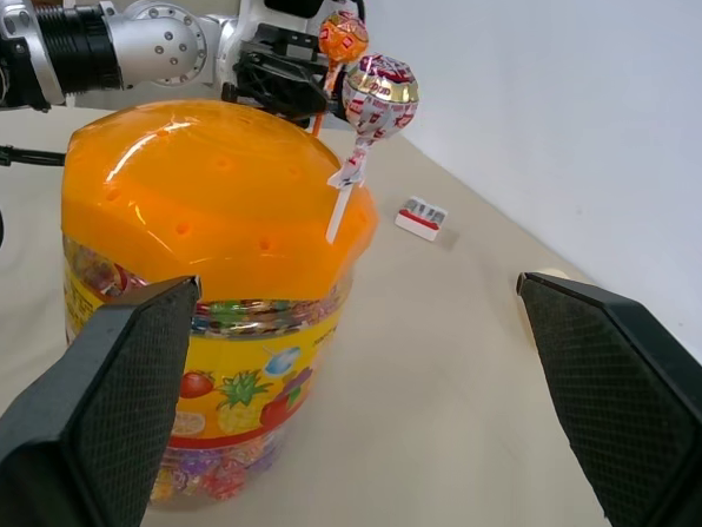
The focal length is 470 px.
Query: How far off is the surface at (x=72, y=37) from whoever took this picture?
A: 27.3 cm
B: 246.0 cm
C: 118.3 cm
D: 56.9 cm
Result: A
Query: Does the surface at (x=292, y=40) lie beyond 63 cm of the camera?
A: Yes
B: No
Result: B
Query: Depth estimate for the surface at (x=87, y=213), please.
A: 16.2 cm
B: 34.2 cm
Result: A
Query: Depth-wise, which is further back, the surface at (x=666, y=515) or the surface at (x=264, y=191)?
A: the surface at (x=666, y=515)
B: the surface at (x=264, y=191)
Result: B
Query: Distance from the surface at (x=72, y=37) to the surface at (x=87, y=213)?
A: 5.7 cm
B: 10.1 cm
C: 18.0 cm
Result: C
